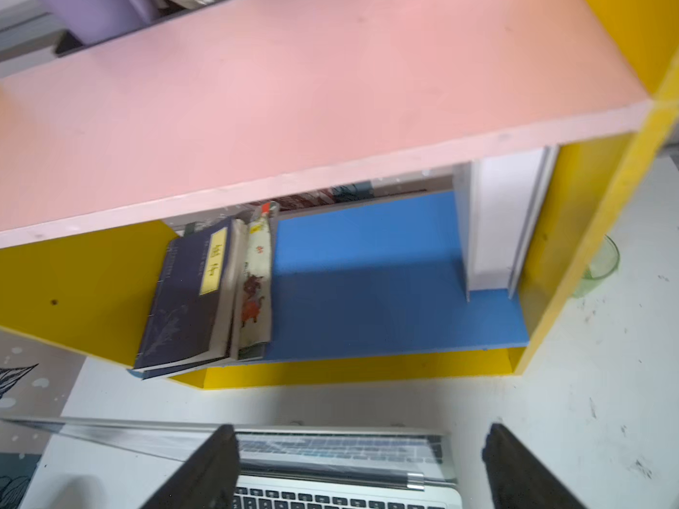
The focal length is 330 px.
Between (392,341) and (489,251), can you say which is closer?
(489,251)

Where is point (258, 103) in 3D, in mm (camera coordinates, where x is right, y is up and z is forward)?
(-43, 76, 181)

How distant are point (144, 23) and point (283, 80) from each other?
0.707ft

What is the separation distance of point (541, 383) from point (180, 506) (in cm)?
47.5

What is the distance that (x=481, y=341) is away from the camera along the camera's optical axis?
1.094ft

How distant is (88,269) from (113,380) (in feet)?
1.120

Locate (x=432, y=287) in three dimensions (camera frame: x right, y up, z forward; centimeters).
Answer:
(11.1, -3.7, 37.8)

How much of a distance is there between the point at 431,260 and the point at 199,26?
312mm

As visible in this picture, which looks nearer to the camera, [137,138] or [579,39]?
[579,39]

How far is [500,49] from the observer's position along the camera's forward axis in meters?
0.141

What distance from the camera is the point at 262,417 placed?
1.704 feet

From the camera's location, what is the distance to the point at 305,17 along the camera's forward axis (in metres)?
0.216

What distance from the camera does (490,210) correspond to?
0.755 ft

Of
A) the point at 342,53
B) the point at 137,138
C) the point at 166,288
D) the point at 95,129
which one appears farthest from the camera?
the point at 166,288

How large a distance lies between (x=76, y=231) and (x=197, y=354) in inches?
9.28

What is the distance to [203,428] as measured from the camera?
0.198 meters

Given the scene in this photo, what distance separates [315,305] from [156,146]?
0.265 metres

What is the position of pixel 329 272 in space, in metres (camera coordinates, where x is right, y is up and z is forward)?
(-0.012, -0.022, 0.434)

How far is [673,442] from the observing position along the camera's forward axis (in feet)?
1.133

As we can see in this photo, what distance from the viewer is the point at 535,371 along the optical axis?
1.391 feet

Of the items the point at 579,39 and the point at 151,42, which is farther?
the point at 151,42

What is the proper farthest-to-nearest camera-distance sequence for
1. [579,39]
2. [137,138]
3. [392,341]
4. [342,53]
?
[392,341] > [137,138] > [342,53] > [579,39]

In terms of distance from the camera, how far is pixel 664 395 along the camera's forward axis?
0.367 metres
